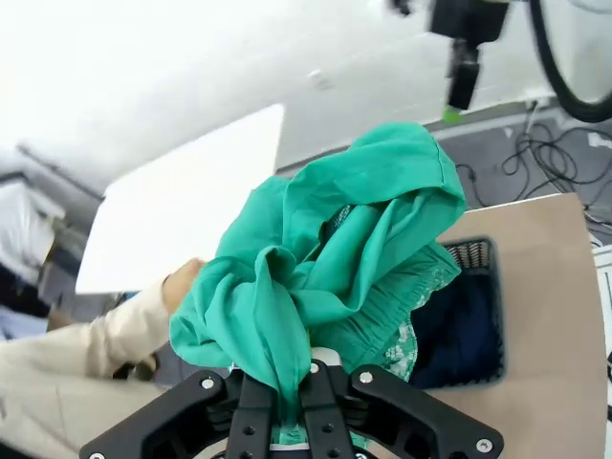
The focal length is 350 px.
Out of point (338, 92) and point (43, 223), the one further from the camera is point (43, 223).
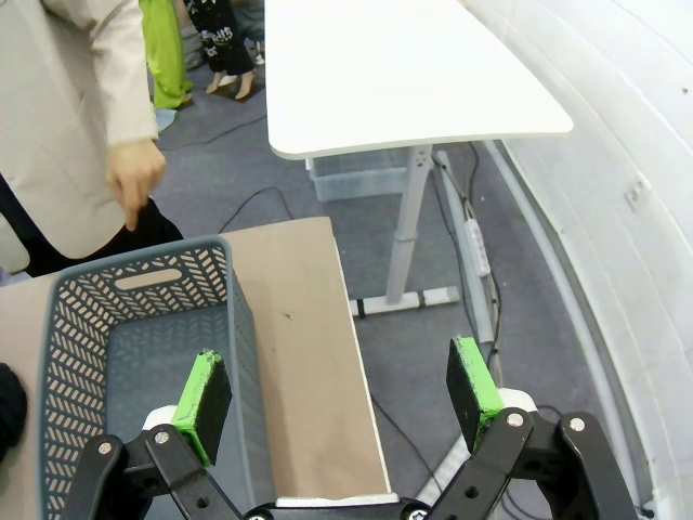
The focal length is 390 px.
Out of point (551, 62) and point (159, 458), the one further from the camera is point (551, 62).
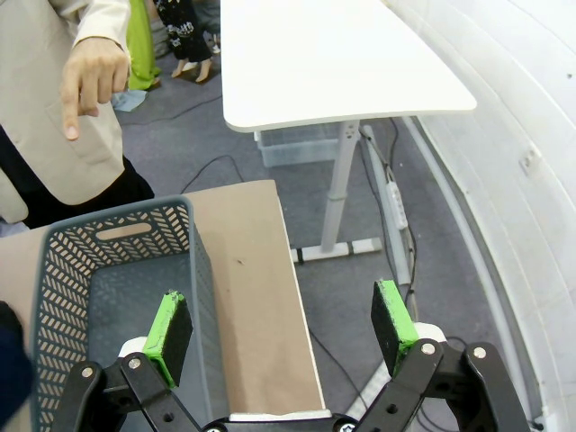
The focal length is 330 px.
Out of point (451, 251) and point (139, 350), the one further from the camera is point (451, 251).
